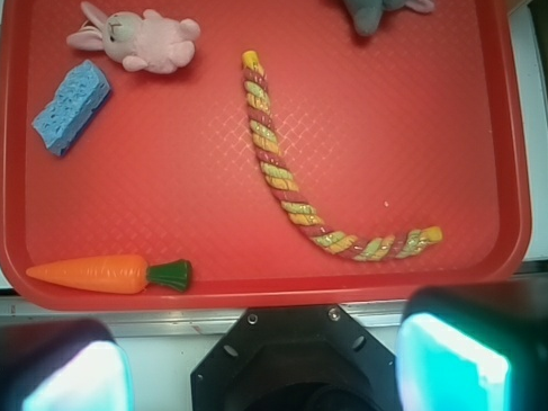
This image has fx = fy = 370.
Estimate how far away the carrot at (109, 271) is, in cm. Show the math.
Real size ~ 2.5 cm
Edges: (109, 256), (109, 292)
Apparent size = 292 - 256 = 36 px
Distance = focal length * real size / apparent size = 370 * 2.5 / 36 = 25.7 cm
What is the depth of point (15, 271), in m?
0.26
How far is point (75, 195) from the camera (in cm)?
27.7
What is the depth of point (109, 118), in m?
0.28
